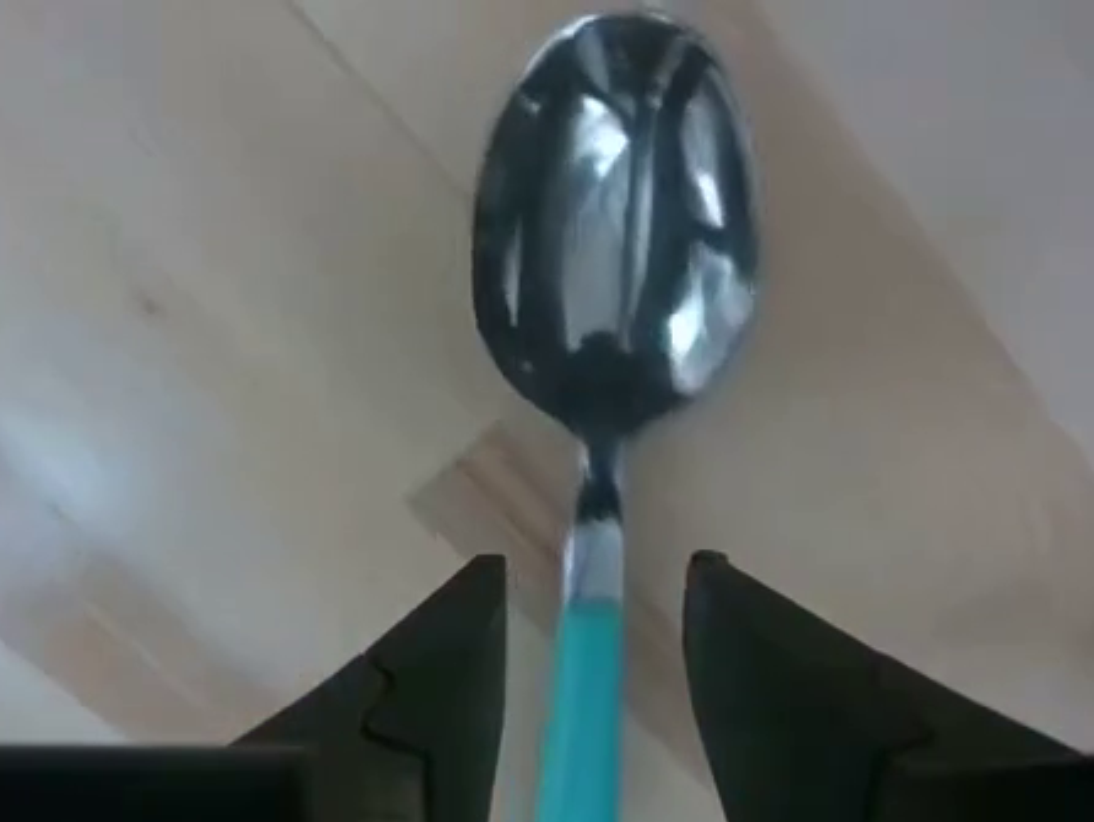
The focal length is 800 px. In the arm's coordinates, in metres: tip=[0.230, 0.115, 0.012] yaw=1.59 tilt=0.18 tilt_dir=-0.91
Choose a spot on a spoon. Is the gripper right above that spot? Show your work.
Spoon: at (616, 266)
Going straight down, the gripper lands at: (600, 553)
Error right in the image ≈ 0.000 m
Error up in the image ≈ 0.041 m
Image right, in the arm's axes = (cos(yaw), sin(yaw)) = (cos(1.59), sin(1.59)) = (-0.019, 1.000)
Image up, in the arm's axes = (-sin(yaw), cos(yaw)) = (-1.000, -0.019)
Move = error right · image right + error up · image up = 0.000 · (-0.019, 1.000) + 0.041 · (-1.000, -0.019) = (-0.041, -0.001) m
Target = tip + move = (0.230, 0.115) + (-0.041, -0.001) = (0.189, 0.114) m
Distance to move = √((-0.041)² + (-0.001)²) = 0.041 m
Lined up (within 0.02 m)? 0.041 ≥ 0.02, so no
